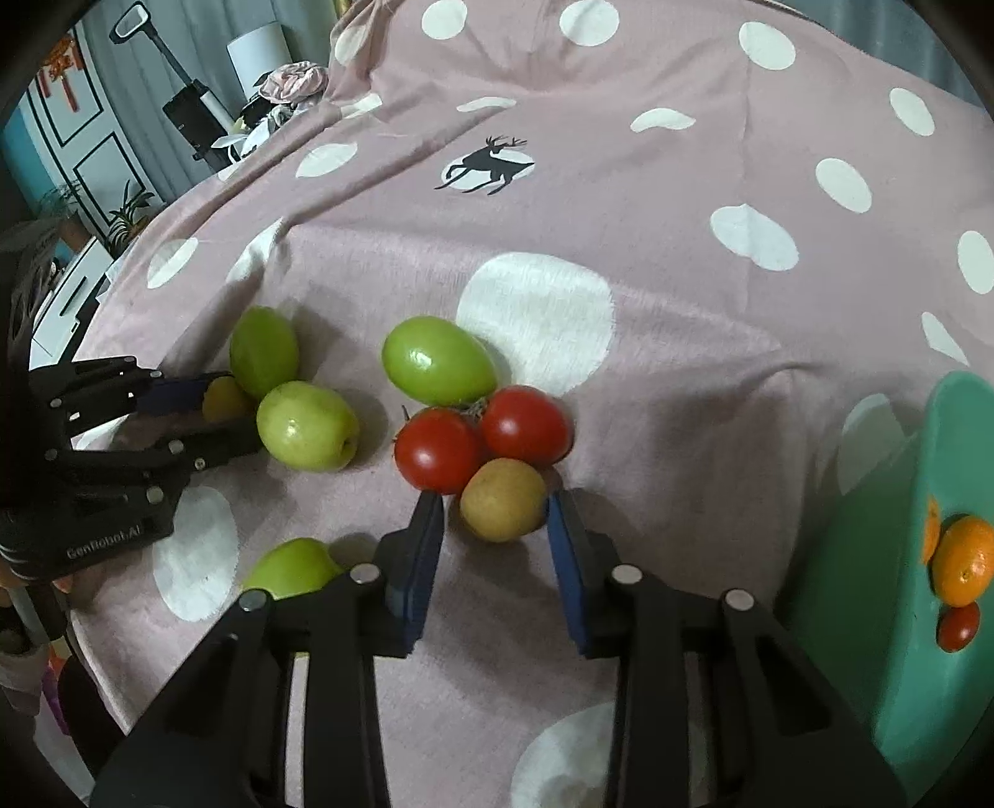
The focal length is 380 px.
Measured along the camera's axes, the move that sends the red tomato at (x=522, y=424) to where the tan round fruit at (x=502, y=506) is comes to 1 centimeter to the left, 2 centimeters down and 2 centimeters back.
the on-screen vertical direction for getting the green fruit at (x=429, y=357) to the tan round fruit at (x=502, y=506) is down
